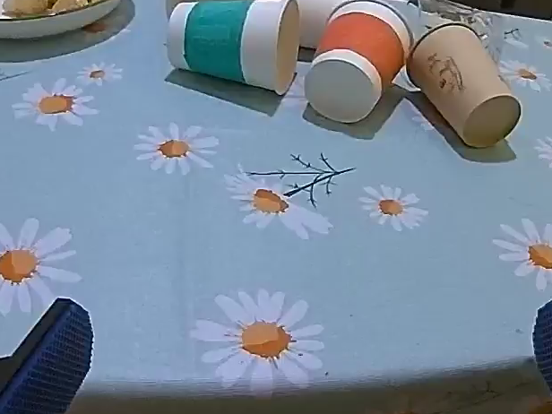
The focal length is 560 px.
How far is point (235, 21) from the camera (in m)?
0.396
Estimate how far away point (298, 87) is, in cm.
45.0
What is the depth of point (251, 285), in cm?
27.5
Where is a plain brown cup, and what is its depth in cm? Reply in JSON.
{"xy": [464, 85], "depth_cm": 39.9}
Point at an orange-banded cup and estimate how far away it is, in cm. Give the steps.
Pixel: (359, 67)
Edges: (319, 42), (393, 79)
Span in the image = √((393 − 319)² + (79 − 42)²) = 83 px
True span ≈ 6.1 cm
Distance = focal length × true span / span in the image = 560 × 6.1 / 83 = 41.2 cm
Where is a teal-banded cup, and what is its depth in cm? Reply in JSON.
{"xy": [234, 45], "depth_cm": 39.6}
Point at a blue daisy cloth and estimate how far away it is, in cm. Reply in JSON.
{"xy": [180, 233], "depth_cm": 29.6}
